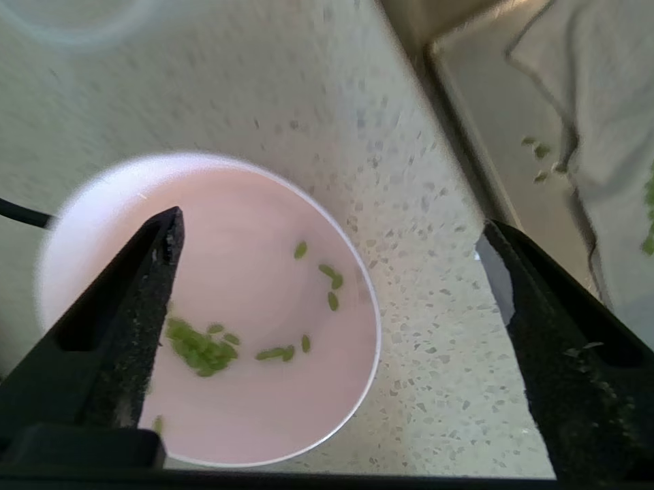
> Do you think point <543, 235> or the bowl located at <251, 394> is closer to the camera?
It's the bowl located at <251, 394>.
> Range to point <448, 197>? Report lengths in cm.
Looks like 18.3 cm.
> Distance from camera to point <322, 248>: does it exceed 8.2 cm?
yes
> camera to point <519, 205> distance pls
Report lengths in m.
Depth: 0.357 m.
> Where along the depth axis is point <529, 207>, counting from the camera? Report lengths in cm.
I'd estimate 35.6 cm.
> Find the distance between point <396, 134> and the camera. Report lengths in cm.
About 18.0 cm from the camera.
